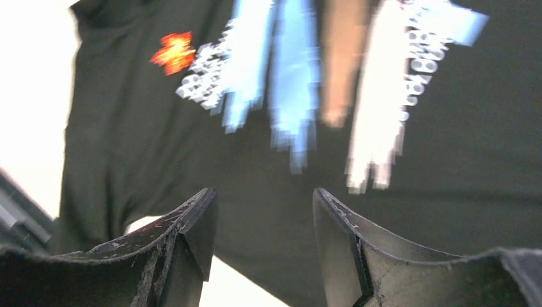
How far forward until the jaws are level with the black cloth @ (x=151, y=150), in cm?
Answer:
Approximately 12.8 cm
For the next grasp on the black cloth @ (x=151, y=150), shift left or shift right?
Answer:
Left
